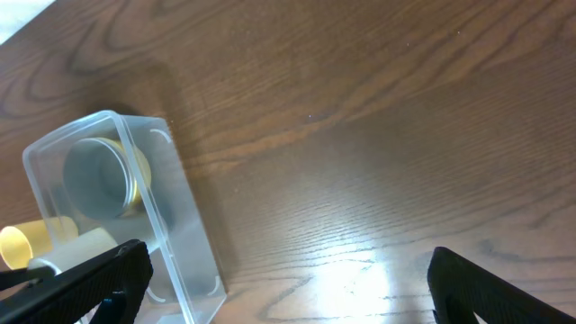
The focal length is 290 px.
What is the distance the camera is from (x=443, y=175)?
0.330m

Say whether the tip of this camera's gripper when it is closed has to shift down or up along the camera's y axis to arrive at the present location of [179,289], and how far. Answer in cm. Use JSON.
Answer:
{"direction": "down", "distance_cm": 11.7}

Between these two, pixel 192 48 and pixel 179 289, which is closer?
pixel 179 289

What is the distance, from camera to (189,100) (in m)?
0.413

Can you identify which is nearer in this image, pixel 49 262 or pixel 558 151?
pixel 558 151

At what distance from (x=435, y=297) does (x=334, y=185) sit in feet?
0.922

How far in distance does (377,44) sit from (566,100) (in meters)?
0.193

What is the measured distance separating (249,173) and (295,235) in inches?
4.14

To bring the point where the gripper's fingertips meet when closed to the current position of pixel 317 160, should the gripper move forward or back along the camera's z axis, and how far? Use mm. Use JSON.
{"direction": "forward", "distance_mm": 277}

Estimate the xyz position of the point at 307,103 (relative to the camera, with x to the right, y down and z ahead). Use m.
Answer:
(0.027, -0.071, 0.364)

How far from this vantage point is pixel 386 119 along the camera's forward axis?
340mm

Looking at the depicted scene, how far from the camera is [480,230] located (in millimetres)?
327

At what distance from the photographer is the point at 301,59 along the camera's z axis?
1.174 feet

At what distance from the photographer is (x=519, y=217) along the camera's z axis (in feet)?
1.030

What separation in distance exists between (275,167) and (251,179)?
4.0cm

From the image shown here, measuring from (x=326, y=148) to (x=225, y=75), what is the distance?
16.6cm

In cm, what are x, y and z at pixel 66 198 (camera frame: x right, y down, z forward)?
(-31.9, 5.5, 42.2)

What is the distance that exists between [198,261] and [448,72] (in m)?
0.392

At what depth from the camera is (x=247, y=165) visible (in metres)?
0.401

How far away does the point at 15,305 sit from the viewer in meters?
0.063

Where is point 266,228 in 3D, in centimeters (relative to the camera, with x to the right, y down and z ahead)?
(-2.6, 9.4, 40.8)

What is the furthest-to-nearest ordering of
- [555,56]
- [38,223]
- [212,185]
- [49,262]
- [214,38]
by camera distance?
[38,223]
[212,185]
[214,38]
[49,262]
[555,56]

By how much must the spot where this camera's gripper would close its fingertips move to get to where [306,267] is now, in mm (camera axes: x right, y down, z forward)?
(29, 111, 304)

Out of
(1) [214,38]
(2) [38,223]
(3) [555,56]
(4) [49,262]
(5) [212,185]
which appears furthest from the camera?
(2) [38,223]

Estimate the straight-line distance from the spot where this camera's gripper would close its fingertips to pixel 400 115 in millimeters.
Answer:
287

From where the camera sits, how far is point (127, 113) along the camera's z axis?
45.1cm

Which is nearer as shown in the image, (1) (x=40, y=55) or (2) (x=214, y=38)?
(2) (x=214, y=38)
